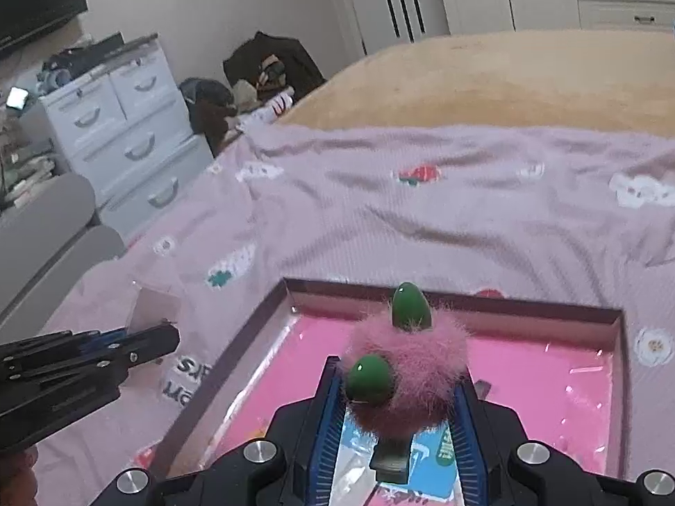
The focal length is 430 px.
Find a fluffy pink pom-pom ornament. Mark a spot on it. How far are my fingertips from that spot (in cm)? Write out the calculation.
Where the fingertips would meet: pixel (399, 383), depth ≈ 12.9 cm
Fluffy pink pom-pom ornament: pixel (405, 362), depth ≈ 11.0 cm
Forward = object depth − fingertip depth = 11.0 − 12.9 = -1.9 cm
Right of the fingertips ≈ 0.1 cm
Down from the fingertips ≈ -1.1 cm
Straight-line distance = √(forward² + right² + down²) = √((-1.9)² + 0.1² + (-1.1)²) = 2.2 cm
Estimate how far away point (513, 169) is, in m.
0.51
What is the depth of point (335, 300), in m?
0.39
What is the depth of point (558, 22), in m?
2.05
